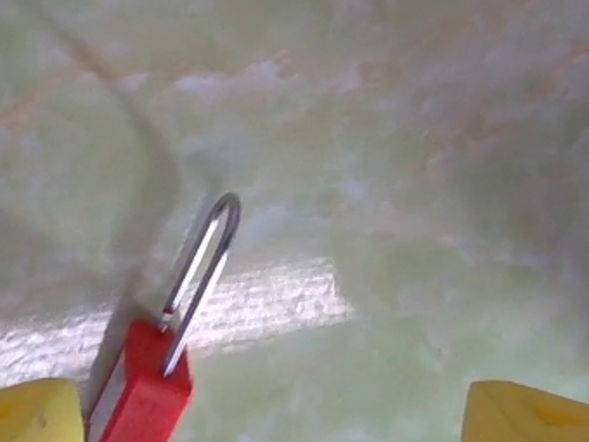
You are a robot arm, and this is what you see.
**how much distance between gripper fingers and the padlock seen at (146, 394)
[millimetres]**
125 mm.

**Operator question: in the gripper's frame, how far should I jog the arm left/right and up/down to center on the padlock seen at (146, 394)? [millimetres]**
Left 38 mm, down 91 mm.

